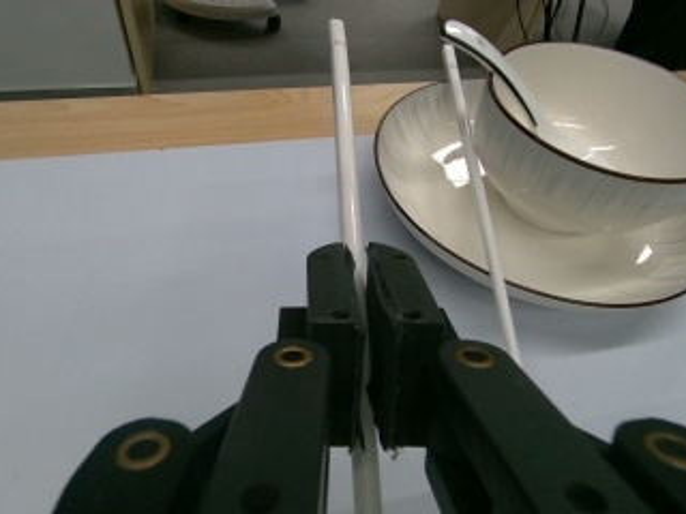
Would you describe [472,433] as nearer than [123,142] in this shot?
Yes

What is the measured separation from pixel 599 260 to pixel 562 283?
30 millimetres

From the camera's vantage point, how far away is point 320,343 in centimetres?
7.7

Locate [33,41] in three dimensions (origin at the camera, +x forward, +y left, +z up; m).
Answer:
(1.115, 0.791, 0.551)

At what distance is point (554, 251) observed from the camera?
9.88 inches

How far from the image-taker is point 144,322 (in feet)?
0.664

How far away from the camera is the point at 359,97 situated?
1.227ft

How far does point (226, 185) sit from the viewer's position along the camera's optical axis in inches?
10.49

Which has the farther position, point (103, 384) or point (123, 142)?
point (123, 142)

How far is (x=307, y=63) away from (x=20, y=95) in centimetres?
88.8

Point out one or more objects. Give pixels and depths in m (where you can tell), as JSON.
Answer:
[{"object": "spoon", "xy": [500, 65], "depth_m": 0.228}, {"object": "bowl", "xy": [605, 133], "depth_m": 0.264}, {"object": "plate", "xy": [549, 247], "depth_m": 0.253}, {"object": "chopstick", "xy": [346, 161]}]

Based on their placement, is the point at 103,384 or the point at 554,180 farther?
the point at 554,180

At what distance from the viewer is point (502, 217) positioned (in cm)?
26.3

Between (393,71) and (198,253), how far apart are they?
5.078 feet

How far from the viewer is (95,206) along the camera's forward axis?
0.244m

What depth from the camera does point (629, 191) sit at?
198 millimetres

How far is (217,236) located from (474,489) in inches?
7.78

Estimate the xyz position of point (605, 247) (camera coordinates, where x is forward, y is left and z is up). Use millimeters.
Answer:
(257, -139, 5)
